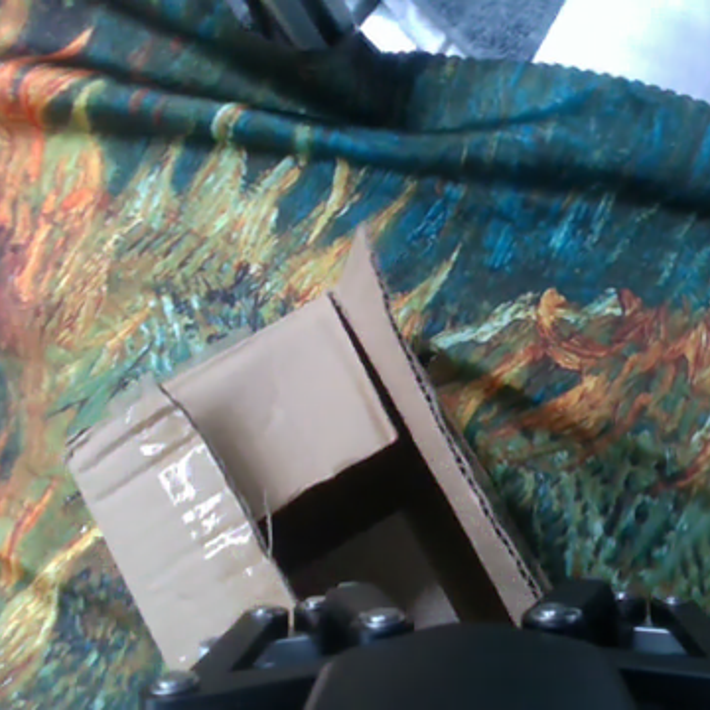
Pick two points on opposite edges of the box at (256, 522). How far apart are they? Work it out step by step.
Actual size ~ 12.3 cm
Edge pixels: (130, 589), (444, 423)
Size in pixels = sqrt((444 - 130)**2 + (589 - 423)**2) = 355 px
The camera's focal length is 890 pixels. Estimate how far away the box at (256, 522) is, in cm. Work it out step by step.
Depth = focal length * actual size / size in pixels = 890 * 12.3 / 355 = 30.8 cm
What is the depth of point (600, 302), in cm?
44.0
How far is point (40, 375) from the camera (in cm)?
46.0
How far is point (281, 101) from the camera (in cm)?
44.6
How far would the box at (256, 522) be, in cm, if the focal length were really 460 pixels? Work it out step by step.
Depth = focal length * actual size / size in pixels = 460 * 12.3 / 355 = 15.9 cm
